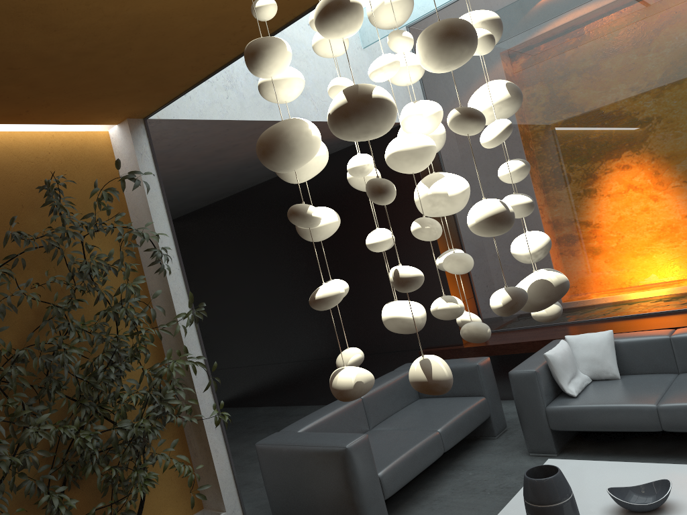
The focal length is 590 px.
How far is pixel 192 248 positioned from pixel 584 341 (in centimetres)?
603

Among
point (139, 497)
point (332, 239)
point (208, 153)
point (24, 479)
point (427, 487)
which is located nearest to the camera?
point (24, 479)

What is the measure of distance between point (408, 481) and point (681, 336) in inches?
88.0

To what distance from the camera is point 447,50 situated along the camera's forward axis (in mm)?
1214

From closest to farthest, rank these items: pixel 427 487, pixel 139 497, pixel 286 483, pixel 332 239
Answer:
pixel 139 497
pixel 286 483
pixel 427 487
pixel 332 239

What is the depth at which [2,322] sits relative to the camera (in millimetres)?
3284

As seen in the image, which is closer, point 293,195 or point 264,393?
point 293,195

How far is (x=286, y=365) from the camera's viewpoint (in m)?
8.04

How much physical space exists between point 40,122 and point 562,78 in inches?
176

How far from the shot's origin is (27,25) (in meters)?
2.36

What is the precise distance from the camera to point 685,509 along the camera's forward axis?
300 cm

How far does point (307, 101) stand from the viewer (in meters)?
5.12

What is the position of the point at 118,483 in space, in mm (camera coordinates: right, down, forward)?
(-1357, 1361, 3587)

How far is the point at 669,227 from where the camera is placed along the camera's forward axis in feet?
17.1

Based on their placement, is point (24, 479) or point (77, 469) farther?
point (77, 469)

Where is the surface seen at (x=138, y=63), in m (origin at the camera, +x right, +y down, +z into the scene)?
(-1.03, -0.98, 2.99)

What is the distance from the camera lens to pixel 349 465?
369cm

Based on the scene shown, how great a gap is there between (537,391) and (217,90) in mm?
3229

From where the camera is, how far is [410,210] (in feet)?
20.8

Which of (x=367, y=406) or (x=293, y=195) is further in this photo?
(x=293, y=195)

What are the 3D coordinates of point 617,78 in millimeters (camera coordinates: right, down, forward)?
(2436, -1589, 5288)

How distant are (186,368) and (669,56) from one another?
15.1ft

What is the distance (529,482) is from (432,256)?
3.41m
